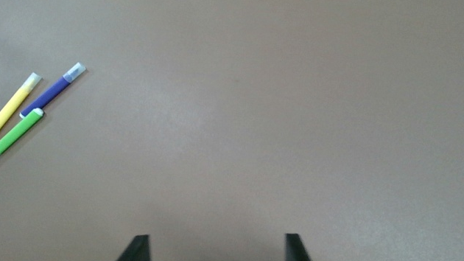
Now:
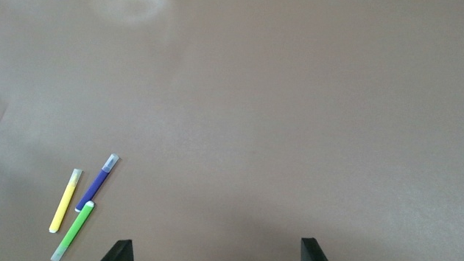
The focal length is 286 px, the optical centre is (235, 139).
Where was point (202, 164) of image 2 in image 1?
[175, 87]
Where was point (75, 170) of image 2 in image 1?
[33, 75]
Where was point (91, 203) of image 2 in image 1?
[40, 112]
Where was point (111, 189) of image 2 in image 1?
[67, 101]
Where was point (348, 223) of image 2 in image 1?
[327, 172]
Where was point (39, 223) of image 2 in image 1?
out of view
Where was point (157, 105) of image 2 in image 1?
[144, 21]
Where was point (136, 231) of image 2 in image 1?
[81, 148]
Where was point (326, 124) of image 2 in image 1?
[327, 62]
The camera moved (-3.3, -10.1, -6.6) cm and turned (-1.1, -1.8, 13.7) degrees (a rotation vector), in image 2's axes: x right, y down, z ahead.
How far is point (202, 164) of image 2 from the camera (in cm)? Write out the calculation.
In image 1: (175, 87)
Lens distortion: small
Without the rotation = (175, 87) rotated by (1.1, 1.8, -13.7) degrees = (173, 96)
Disparity in y = 96 − 164 = -68 px
Pixels from centre = 96 − 139 = -43 px
Depth = (focal length × move down − pixels from centre × move ahead) ÷ disparity = (286 × (-10.1) − (-43) × (-6.6)) ÷ (-68) = (-2888.6 − 283.8) ÷ (-68) = -3172.4 ÷ (-68) = 46.7 cm
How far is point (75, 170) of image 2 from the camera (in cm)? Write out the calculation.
In image 1: (33, 75)
Lens distortion: small
Without the rotation = (33, 75) rotated by (1.1, 1.8, -13.7) degrees = (36, 118)
Disparity in y = 118 − 170 = -52 px
Pixels from centre = 118 − 139 = -21 px
Depth = (focal length × move down − pixels from centre × move ahead) ÷ disparity = (286 × (-10.1) − (-21) × (-6.6)) ÷ (-52) = (-2888.6 − 138.6) ÷ (-52) = -3027.2 ÷ (-52) = 58.2 cm
